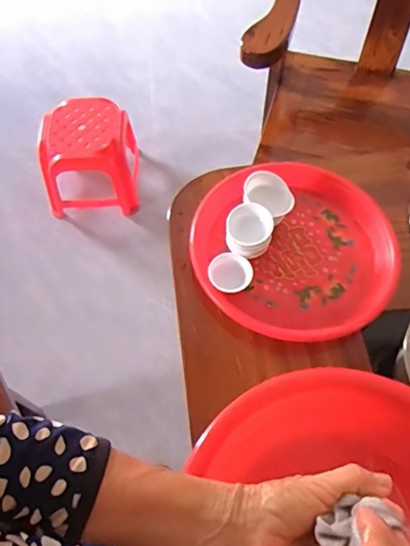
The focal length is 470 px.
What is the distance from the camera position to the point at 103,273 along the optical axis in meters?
1.37

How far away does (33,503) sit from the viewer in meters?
0.32

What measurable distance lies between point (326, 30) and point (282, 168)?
1.45 metres

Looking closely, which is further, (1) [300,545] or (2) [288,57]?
(2) [288,57]

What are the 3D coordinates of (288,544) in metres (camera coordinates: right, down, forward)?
(0.055, 0.182, 0.334)

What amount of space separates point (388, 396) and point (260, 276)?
0.683 ft

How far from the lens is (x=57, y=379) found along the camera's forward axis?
1.18 m

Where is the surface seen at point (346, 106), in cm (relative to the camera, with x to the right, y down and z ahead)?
(37.5, -44.8, 126.1)

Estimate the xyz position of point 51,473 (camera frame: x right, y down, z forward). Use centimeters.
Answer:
(-10.6, 13.6, 32.0)

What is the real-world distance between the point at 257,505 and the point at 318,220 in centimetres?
42.2

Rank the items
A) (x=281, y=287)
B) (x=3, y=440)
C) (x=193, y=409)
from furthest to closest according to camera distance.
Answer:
(x=281, y=287) > (x=193, y=409) > (x=3, y=440)

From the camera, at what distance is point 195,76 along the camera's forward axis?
1.85m

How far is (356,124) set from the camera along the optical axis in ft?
4.16

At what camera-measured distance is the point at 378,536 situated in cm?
29.9

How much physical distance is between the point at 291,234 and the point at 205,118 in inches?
46.30

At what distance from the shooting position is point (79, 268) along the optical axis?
138.6cm

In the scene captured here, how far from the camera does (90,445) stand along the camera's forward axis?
34.4 centimetres

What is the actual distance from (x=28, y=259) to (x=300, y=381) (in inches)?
53.54

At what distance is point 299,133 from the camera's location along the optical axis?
1253 millimetres

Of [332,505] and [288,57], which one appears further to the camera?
[288,57]

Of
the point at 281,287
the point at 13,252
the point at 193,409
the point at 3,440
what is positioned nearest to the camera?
the point at 3,440

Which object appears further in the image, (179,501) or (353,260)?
(353,260)

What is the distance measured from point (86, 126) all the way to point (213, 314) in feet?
3.23
